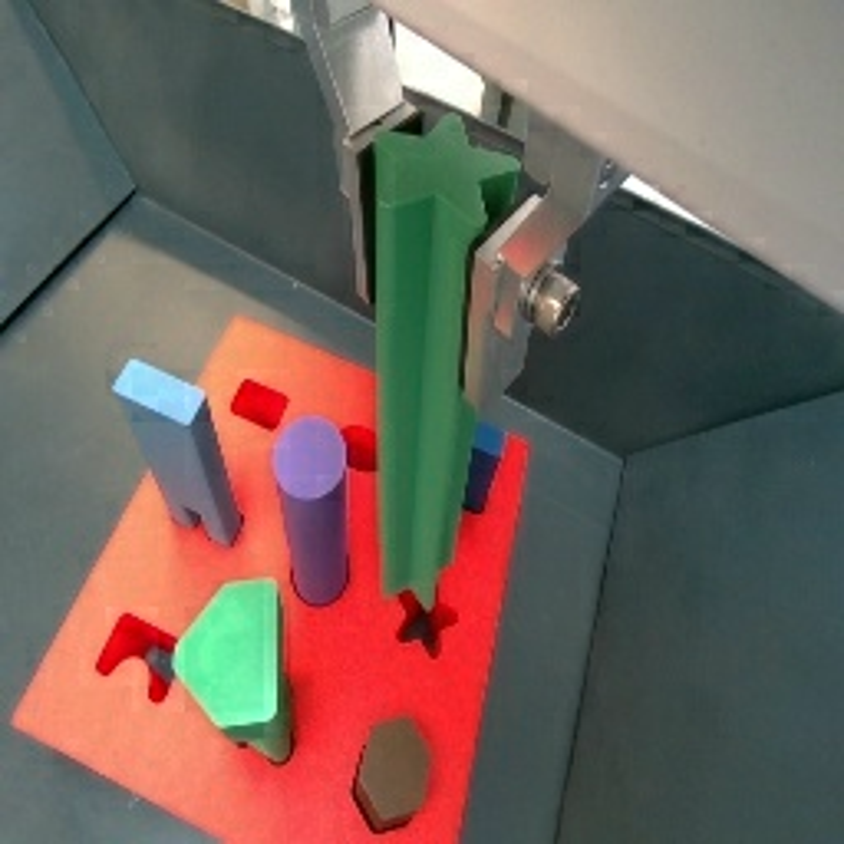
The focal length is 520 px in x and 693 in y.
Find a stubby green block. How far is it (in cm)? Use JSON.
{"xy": [229, 657], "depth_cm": 18.8}
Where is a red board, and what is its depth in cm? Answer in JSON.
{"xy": [347, 670], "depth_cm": 28.7}
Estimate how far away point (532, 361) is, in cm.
41.7
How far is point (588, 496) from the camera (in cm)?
41.0
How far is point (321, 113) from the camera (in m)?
0.381
